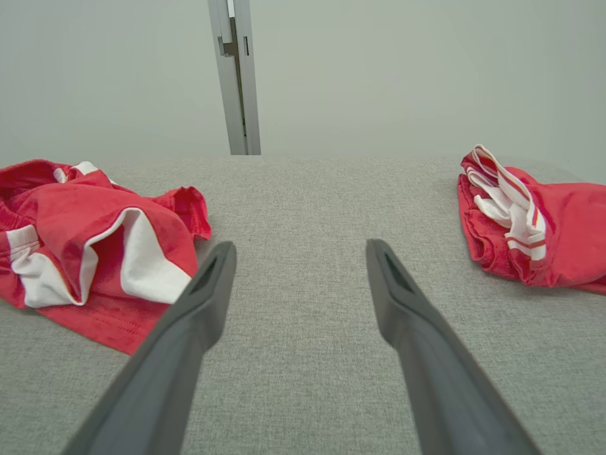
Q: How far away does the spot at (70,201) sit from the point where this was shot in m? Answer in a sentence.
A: The spot at (70,201) has a depth from the camera of 0.241 metres.
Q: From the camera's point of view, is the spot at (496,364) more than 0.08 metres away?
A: yes
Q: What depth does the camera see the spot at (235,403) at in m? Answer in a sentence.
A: The spot at (235,403) sits 0.183 metres from the camera.
